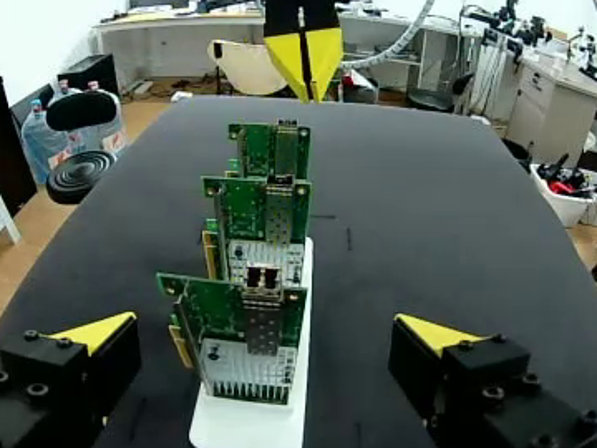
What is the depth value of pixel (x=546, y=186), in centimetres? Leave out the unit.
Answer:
152.3
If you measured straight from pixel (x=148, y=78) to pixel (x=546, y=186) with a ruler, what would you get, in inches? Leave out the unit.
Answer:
134.0
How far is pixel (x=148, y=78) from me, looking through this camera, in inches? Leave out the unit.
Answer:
117.6
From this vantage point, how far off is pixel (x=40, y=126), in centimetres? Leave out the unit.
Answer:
145.2
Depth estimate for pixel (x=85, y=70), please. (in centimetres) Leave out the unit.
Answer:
184.1
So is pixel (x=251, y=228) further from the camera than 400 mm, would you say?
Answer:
No.
